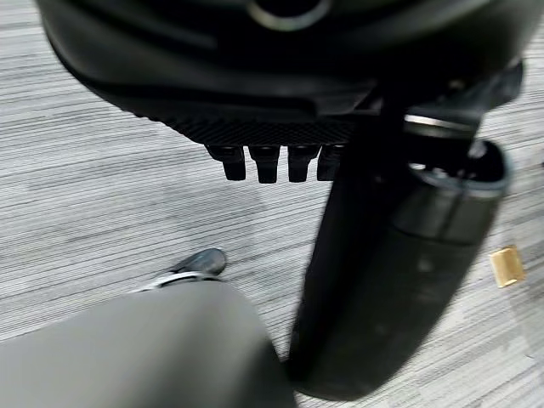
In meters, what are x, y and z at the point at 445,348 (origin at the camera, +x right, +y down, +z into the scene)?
(0.443, 0.365, 0.713)

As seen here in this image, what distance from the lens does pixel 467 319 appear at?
0.745 m

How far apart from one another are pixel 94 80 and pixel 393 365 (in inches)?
3.77

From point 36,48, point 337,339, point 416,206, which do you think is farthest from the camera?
point 36,48

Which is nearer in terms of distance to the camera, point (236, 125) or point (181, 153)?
point (236, 125)

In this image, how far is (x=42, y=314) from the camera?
487 mm

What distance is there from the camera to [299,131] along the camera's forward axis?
0.254 ft

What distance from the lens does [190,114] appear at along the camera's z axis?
0.068 metres

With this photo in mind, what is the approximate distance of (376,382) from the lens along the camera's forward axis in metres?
0.071

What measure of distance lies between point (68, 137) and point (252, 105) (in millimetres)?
656

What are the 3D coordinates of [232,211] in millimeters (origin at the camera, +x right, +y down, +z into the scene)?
(-126, -10, 613)

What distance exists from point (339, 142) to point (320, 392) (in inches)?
3.19

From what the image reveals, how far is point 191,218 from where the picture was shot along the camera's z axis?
57.3 centimetres

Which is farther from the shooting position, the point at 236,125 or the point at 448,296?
the point at 236,125

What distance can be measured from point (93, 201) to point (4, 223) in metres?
0.158

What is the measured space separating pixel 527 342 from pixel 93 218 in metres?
1.238

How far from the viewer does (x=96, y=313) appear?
0.417 ft

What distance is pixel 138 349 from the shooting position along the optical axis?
107 mm

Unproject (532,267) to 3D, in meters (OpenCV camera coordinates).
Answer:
(0.810, 0.168, 0.841)

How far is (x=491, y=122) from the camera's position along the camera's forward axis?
885 millimetres

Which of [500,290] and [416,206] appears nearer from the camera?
[416,206]

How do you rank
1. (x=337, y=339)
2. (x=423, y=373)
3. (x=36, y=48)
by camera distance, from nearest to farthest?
(x=337, y=339) → (x=36, y=48) → (x=423, y=373)

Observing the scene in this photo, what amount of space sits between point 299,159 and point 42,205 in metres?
0.613
